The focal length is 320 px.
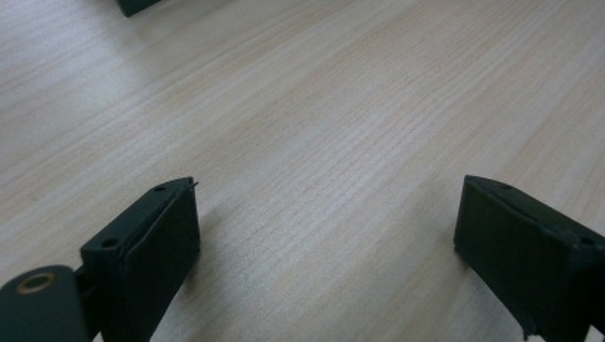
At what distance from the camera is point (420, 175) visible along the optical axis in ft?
0.38

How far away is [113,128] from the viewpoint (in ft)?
0.41

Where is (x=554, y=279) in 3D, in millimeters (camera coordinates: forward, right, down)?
(58, 46, 20)

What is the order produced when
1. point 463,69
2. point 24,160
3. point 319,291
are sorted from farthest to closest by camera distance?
1. point 463,69
2. point 24,160
3. point 319,291

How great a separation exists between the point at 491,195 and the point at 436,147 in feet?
0.17

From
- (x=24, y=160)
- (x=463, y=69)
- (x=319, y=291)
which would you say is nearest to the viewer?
(x=319, y=291)

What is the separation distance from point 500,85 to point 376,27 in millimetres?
62

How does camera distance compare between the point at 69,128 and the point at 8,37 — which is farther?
the point at 8,37

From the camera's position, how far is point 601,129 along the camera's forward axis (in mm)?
127

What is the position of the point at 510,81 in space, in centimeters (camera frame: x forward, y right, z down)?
(13.9, 9.2, -4.0)

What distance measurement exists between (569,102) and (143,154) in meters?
0.17

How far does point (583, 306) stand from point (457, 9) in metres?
0.15

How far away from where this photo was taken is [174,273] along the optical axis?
0.247ft

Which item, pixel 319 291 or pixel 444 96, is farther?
pixel 444 96

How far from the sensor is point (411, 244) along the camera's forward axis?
105mm

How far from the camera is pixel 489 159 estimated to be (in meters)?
0.12

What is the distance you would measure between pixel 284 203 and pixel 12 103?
0.12m

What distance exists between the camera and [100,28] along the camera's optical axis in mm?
153

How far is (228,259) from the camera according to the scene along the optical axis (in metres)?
0.10

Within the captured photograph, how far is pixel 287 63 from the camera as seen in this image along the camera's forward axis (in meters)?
0.14

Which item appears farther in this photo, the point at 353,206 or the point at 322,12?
the point at 322,12

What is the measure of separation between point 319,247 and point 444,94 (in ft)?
0.28

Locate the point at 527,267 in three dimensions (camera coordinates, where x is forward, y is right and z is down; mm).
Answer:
(63, 45, 19)
